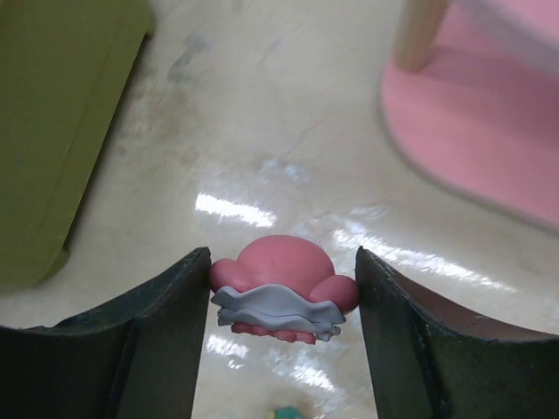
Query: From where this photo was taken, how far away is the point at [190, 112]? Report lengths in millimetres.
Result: 349 mm
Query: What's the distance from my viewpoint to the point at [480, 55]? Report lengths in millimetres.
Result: 281 mm
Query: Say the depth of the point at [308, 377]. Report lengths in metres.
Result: 0.288 m
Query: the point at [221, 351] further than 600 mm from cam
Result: no
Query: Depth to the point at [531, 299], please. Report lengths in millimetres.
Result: 270 mm
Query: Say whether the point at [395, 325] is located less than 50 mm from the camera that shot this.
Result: no
